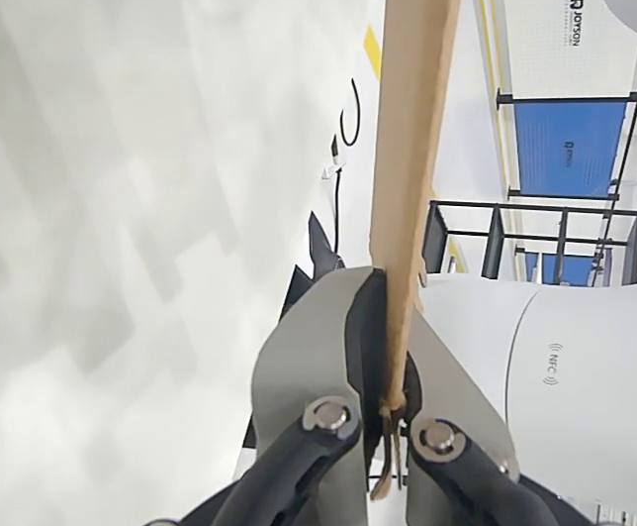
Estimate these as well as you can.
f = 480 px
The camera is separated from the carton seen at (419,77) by 0.090 meters.
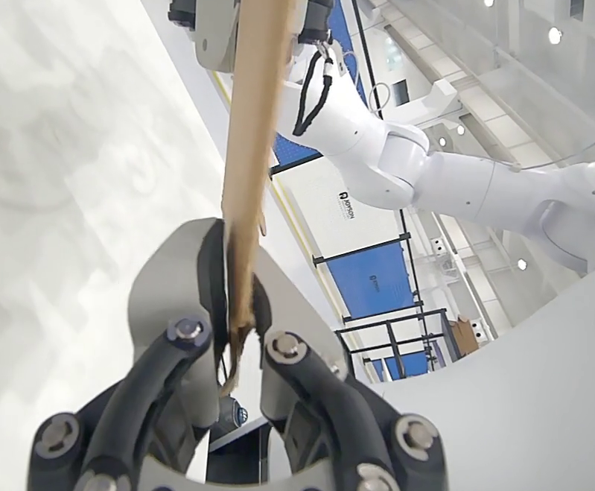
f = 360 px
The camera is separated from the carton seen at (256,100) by 0.096 meters.
